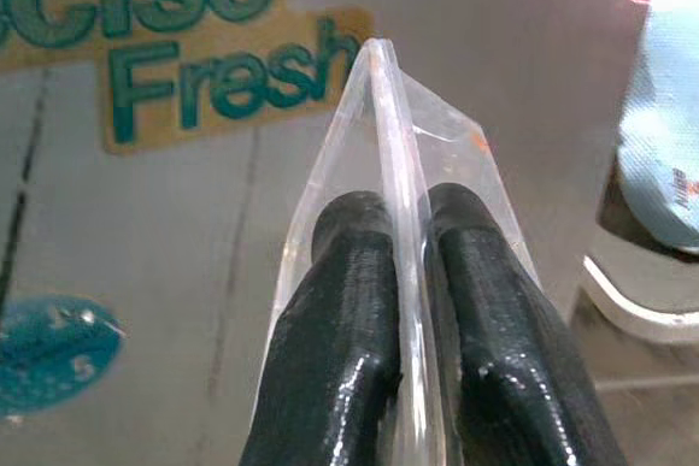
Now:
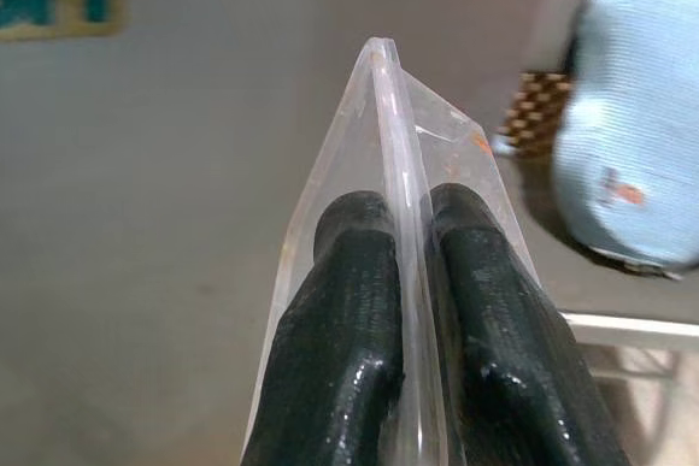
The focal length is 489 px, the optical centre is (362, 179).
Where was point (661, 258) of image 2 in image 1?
out of view
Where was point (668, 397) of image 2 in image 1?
out of view
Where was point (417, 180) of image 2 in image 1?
moved
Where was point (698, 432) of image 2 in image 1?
out of view
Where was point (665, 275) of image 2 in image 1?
out of view
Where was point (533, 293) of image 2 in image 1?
on the gripper
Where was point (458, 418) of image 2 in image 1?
on the gripper
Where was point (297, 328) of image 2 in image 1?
on the gripper
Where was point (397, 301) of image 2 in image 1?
on the gripper
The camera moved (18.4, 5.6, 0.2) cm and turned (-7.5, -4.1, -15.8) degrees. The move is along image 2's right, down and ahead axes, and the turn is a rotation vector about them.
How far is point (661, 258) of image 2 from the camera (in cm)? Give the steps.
Match in image 1: out of view, so can't triangulate
Depth by eye ≈ 61.0 cm
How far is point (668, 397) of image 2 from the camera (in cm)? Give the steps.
Match in image 1: out of view, so can't triangulate
Depth by eye ≈ 93.2 cm
